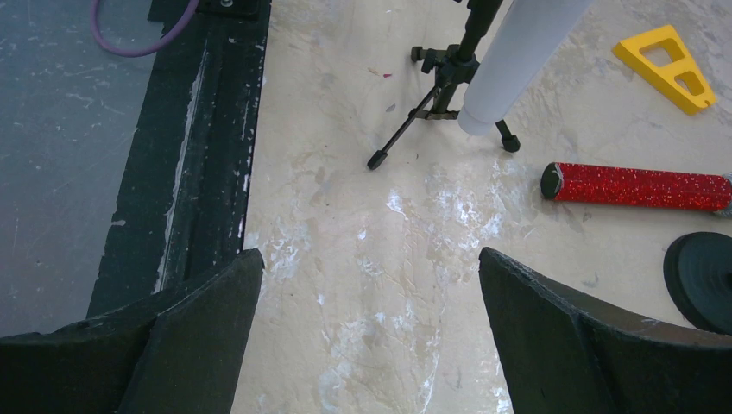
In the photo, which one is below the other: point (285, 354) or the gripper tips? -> point (285, 354)
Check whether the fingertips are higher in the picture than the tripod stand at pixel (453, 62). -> no
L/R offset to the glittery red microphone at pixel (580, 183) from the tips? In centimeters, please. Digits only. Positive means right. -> +20.5
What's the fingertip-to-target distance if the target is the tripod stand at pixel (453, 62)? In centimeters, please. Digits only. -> 24.5
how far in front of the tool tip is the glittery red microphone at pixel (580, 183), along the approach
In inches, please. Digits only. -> 7.4
